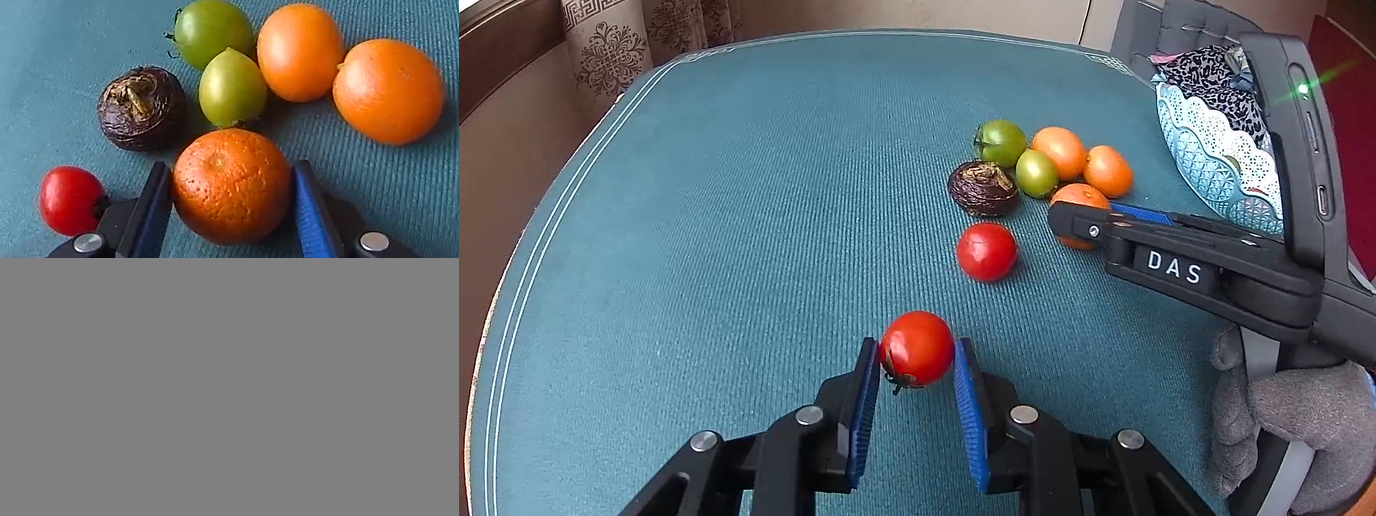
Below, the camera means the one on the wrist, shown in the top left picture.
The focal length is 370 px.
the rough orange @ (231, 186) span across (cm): 3.8
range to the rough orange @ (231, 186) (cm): 10.7
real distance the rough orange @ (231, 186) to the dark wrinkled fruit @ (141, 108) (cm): 5.6
